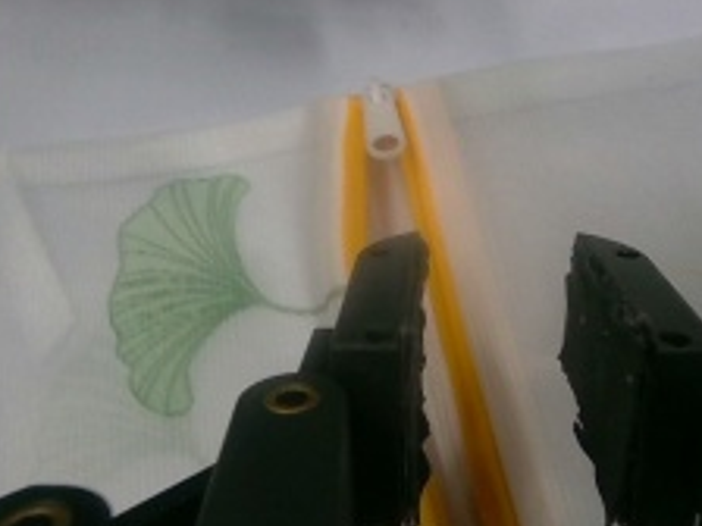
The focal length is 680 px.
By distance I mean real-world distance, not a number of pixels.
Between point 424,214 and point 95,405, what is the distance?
0.08 metres

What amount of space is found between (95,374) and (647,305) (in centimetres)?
11.3

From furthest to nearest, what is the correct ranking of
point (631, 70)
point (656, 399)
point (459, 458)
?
point (631, 70)
point (459, 458)
point (656, 399)

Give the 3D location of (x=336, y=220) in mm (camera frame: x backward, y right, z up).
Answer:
(-156, -3, 10)

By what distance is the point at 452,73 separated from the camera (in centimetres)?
17.3

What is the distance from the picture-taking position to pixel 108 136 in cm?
17.4

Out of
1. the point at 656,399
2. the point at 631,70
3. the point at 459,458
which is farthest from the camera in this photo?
the point at 631,70

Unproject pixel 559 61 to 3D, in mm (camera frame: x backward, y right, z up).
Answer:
(-171, 54, 52)

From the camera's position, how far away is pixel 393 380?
7.4cm

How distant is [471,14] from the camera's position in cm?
18.2

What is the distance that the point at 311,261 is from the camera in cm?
15.2

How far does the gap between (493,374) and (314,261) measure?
4.6 cm

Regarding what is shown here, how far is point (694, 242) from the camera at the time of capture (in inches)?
5.54

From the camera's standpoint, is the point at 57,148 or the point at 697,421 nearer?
the point at 697,421

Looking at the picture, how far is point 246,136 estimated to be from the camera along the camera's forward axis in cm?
16.9

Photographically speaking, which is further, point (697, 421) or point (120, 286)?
point (120, 286)

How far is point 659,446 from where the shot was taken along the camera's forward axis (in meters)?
0.07

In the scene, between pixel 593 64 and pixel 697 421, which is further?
pixel 593 64

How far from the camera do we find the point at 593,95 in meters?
0.17

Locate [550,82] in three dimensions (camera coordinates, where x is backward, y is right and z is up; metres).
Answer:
(-0.169, 0.051, 0.046)

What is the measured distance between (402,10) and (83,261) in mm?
103
